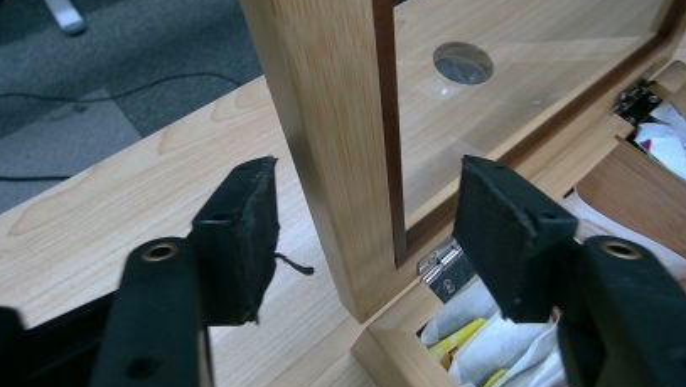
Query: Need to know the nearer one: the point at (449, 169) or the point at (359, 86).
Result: the point at (359, 86)
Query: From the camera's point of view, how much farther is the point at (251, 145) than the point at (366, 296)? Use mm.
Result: approximately 129 mm
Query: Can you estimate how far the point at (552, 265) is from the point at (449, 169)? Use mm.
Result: approximately 178 mm
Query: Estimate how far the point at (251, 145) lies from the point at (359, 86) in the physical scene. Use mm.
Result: approximately 184 mm
